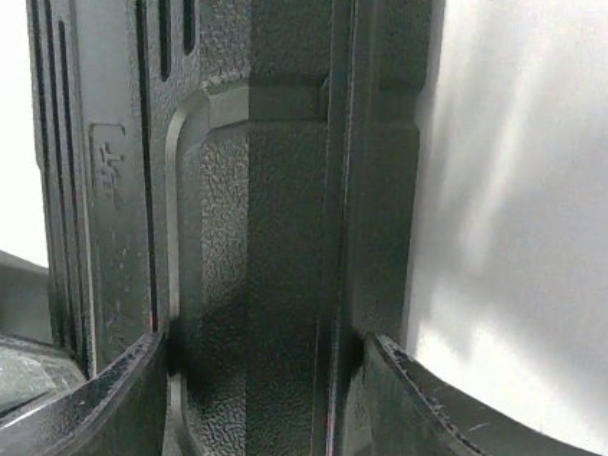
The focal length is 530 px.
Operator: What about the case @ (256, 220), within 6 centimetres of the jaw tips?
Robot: yep
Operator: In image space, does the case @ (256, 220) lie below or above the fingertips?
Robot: above
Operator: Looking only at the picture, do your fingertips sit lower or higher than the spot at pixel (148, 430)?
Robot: higher
